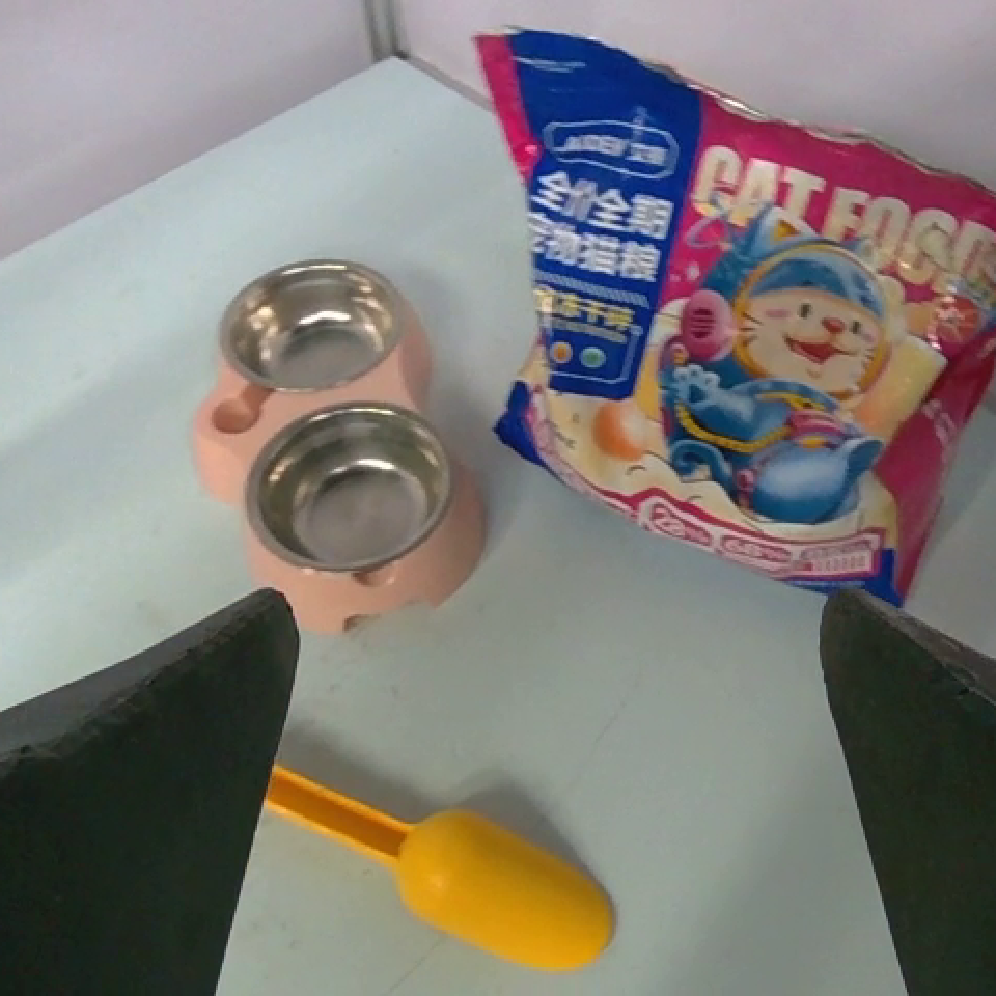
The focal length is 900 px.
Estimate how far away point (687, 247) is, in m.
0.459
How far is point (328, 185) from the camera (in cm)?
82.2
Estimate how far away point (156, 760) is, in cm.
10.0
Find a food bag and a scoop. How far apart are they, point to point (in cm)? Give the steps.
Food bag: at (791, 281), depth: about 44.4 cm
Scoop: at (492, 891), depth: about 45.5 cm
Gap across the image: about 34.3 cm
Depth gap = 45.5 - 44.4 = 1.1 cm
Distance = sqrt(gap across the image^2 + depth gap^2) = sqrt(34.3^2 + 1.1^2) = 34.3 cm
